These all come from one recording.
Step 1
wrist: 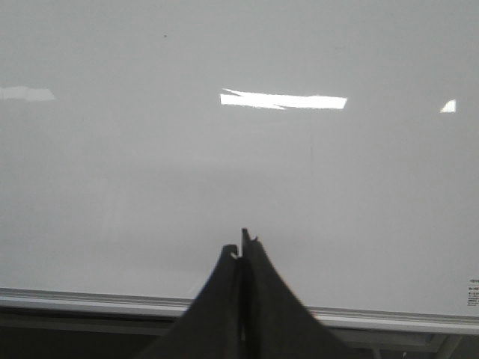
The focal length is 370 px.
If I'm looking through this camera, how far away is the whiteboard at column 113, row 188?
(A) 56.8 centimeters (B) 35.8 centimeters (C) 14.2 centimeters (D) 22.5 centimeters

(B)

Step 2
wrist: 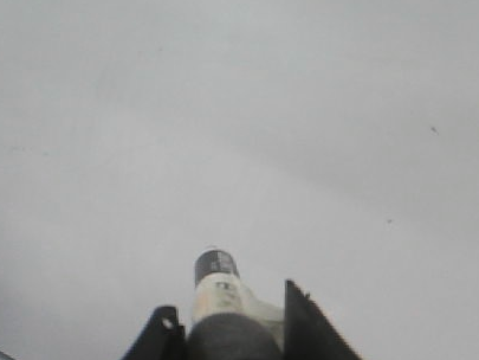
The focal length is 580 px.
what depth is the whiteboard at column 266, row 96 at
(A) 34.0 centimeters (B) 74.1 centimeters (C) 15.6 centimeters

(A)

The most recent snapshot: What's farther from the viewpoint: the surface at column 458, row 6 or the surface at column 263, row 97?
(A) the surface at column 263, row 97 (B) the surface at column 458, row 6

(A)

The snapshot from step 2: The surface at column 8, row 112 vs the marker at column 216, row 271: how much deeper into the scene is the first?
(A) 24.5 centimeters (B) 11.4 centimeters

(A)

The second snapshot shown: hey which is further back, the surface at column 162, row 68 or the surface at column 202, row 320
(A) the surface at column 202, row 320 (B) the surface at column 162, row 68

(B)

